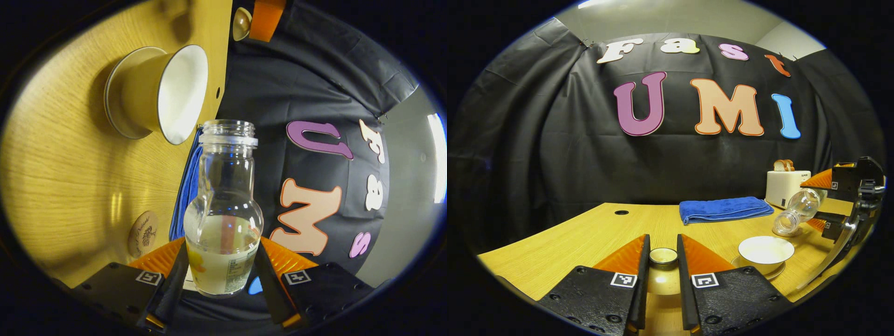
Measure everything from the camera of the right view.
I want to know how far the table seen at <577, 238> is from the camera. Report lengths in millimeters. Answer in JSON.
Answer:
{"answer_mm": 268}
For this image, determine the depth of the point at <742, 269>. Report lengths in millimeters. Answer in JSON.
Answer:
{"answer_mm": 63}
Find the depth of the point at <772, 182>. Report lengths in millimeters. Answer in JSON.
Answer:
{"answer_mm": 537}
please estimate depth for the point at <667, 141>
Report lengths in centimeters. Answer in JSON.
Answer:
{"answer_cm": 63.2}
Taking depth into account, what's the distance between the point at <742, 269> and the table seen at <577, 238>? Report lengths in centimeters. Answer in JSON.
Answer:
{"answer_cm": 35.8}
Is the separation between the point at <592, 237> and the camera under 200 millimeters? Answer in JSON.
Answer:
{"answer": false}
